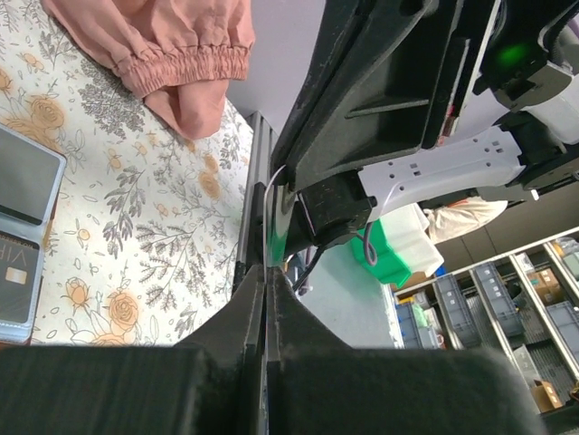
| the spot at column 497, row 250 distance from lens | 147.5 in |
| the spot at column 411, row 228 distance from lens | 32.8 in |
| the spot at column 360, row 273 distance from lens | 34.4 in |
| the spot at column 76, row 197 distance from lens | 11.7 in |
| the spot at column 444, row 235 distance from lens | 58.5 in |
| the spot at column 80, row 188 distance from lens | 12.0 in |
